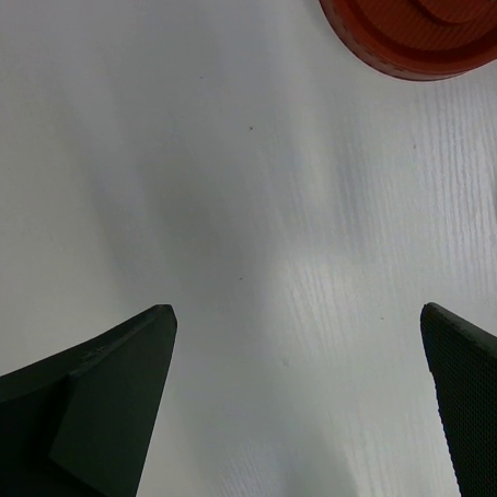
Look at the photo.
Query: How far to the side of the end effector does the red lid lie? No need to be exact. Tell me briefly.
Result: 5cm to the right or so.
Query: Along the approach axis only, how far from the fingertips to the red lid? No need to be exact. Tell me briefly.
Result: 13cm along the approach axis.
